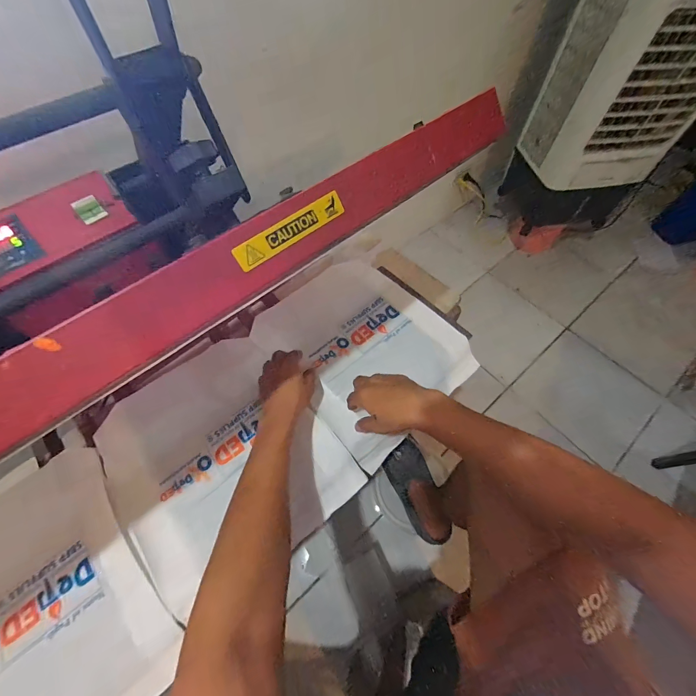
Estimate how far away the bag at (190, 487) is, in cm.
54.8
